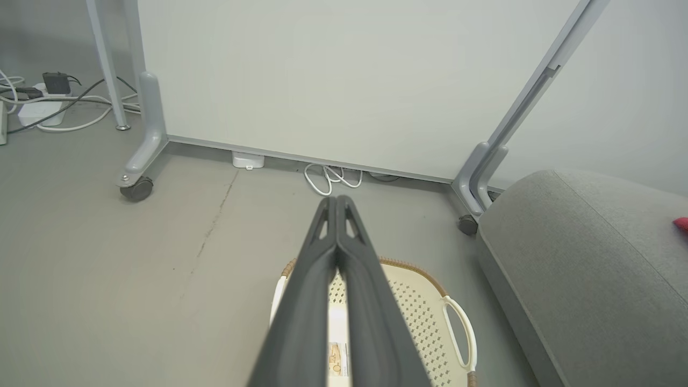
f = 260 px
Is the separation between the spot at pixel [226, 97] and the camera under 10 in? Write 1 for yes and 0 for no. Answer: 0
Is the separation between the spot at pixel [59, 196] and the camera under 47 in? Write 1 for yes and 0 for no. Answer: 1
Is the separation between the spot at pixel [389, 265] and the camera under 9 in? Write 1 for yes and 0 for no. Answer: 0
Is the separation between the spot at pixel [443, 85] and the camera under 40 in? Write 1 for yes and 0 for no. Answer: 1
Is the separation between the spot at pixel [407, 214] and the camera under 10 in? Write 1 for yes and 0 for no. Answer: 0
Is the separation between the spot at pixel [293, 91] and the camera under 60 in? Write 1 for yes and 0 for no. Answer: 1
